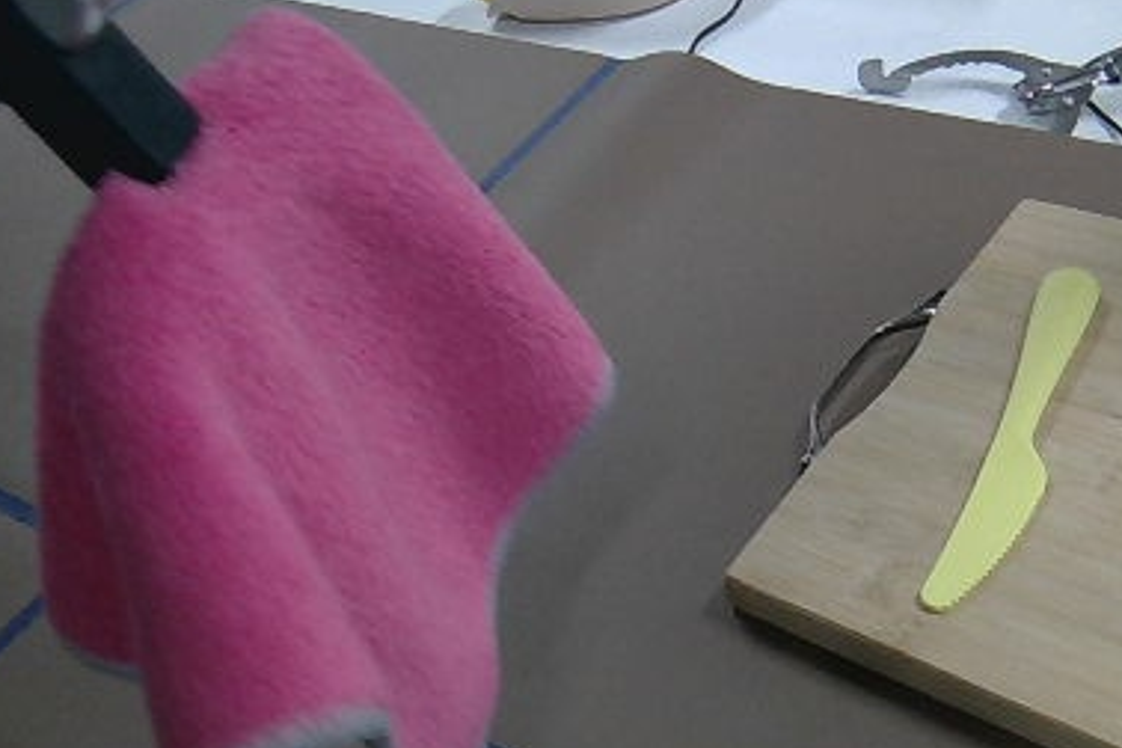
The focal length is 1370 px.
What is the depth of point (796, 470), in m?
0.528
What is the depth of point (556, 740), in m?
0.465
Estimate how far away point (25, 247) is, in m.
0.758
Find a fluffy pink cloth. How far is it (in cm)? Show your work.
Position in the image: (422, 393)
Edges: (44, 341), (521, 505)
Span in pixels = √((521 - 44)² + (505 - 341)²) = 504 px
Actual span ≈ 11.7 cm
Distance = focal length × actual span / span in pixels = 1370 × 11.7 / 504 = 31.8 cm
